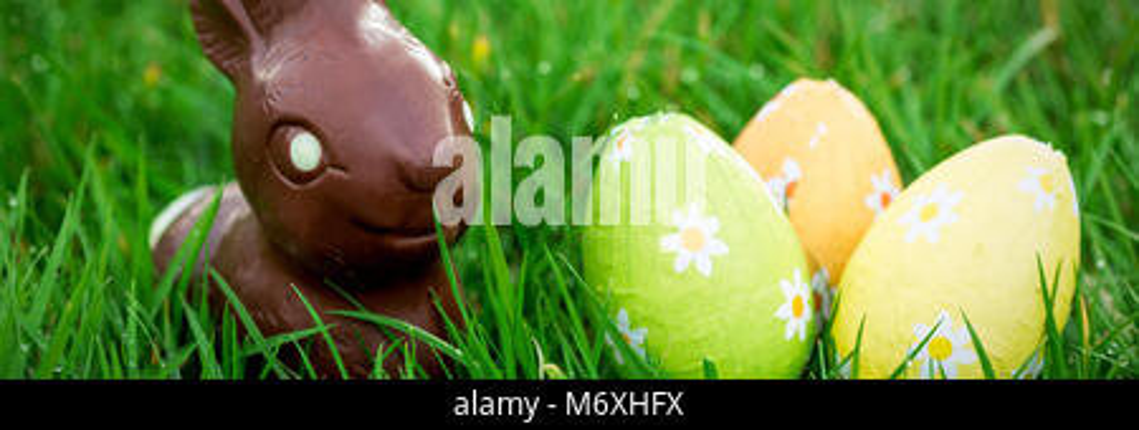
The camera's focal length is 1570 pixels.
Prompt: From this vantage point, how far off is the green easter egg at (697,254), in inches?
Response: 12.9 inches

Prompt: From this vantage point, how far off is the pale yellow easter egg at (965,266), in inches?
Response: 12.9 inches

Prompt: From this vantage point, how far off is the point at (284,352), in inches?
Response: 13.3 inches

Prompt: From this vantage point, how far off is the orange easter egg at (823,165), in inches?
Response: 14.2 inches

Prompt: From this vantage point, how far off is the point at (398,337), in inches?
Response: 13.2 inches

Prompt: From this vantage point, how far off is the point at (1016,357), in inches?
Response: 13.0 inches

